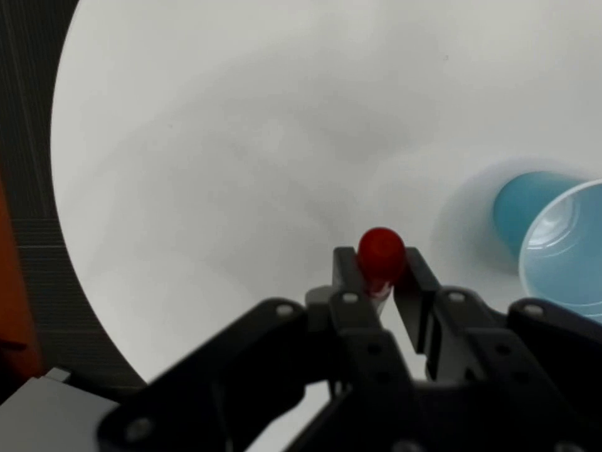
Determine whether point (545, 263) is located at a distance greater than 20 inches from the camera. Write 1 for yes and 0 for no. 0
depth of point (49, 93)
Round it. Point (49, 93) sits about 112 centimetres away.
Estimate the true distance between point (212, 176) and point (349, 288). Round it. roughly 28 centimetres
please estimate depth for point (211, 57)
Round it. Around 36 centimetres.
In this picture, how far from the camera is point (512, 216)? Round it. Estimated at 32 centimetres.
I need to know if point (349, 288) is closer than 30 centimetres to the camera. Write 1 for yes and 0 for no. 1
